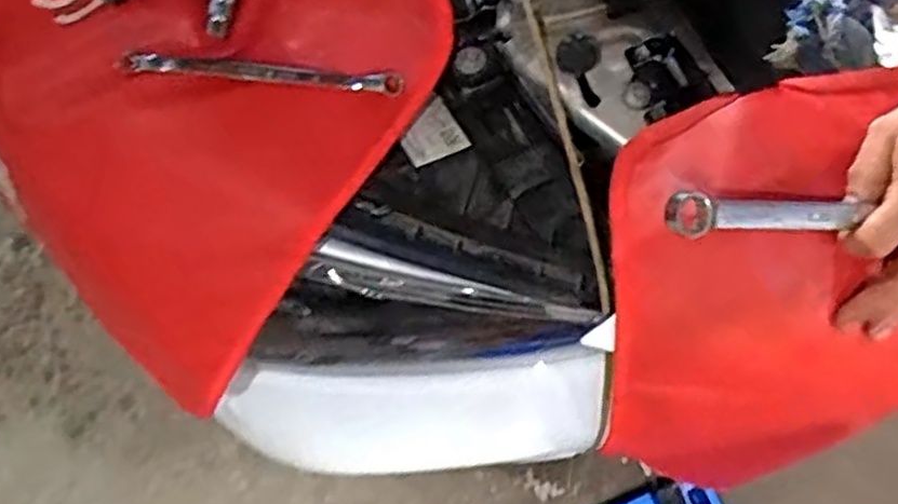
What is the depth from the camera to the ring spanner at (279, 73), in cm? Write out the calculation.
Edges: (122, 61), (403, 84)
Physical size parallel to the image plane ~ 17.6 cm
Apparent size = sqrt((403 - 122)**2 + (84 - 61)**2) = 282 px
Focal length ~ 760 px
Depth = focal length * physical size / apparent size = 760 * 17.6 / 282 = 47.4 cm
